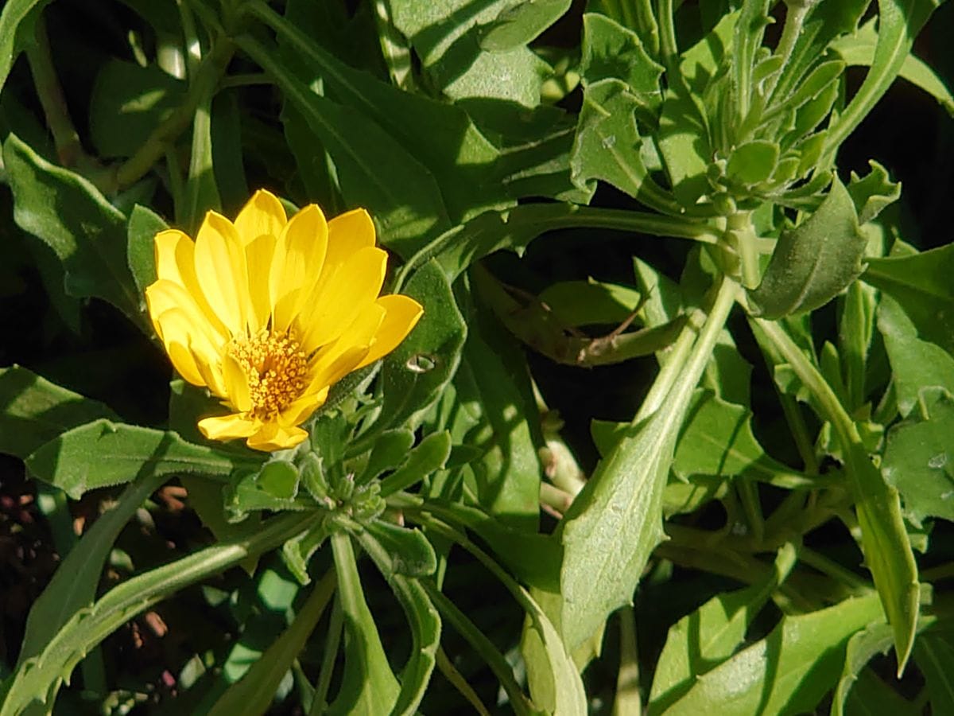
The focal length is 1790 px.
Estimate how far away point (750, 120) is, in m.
0.373
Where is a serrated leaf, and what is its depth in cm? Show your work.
Pixel: (121, 457)
Edge pixels: (25, 460), (247, 464)
Span in the image = √((247 − 25)² + (464 − 460)²) = 222 px
True span ≈ 4.4 cm
Depth = focal length × true span ÷ span in the image = 1790 × 4.4 ÷ 222 = 35.5 cm
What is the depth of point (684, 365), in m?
0.387
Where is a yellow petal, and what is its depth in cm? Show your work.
Pixel: (296, 262)
Edge pixels: (276, 329), (315, 205)
Span in the image = √((315 − 276)² + (329 − 205)²) = 130 px
True span ≈ 2.6 cm
Depth = focal length × true span ÷ span in the image = 1790 × 2.6 ÷ 130 = 35.8 cm
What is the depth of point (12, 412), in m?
0.383
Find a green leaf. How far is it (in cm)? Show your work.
Pixel: (614, 525)
Edge pixels: (567, 645), (669, 402)
Span in the image = √((669 − 567)² + (645 − 402)²) = 264 px
True span ≈ 5.4 cm
Depth = focal length × true span ÷ span in the image = 1790 × 5.4 ÷ 264 = 36.6 cm
